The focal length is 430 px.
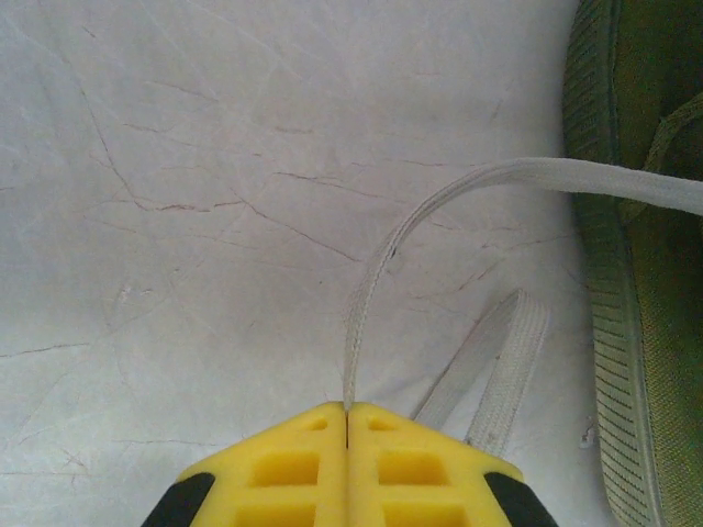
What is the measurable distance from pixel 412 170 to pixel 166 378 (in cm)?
11.5

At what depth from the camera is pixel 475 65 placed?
0.543ft

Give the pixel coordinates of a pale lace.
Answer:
(379, 264)

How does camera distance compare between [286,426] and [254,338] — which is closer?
[286,426]

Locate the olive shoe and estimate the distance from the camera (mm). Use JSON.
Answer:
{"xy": [648, 286], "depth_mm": 136}

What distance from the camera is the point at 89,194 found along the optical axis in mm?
145

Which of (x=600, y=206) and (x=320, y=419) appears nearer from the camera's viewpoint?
(x=320, y=419)

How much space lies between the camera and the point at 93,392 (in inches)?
5.71

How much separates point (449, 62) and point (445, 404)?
0.429 ft

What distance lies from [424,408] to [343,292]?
5.4cm

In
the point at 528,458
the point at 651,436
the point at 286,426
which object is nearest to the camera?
the point at 286,426

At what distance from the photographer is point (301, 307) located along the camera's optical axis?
0.511 ft

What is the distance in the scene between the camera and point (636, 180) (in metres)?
0.132

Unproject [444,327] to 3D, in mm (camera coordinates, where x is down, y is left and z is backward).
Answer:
(24, -38, -164)

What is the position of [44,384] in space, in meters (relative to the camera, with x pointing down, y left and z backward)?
(0.040, 0.101, -0.143)

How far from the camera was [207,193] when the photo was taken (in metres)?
0.151

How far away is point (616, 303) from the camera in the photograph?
145mm

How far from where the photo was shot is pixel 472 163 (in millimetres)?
165

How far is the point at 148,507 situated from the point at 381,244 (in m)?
0.123
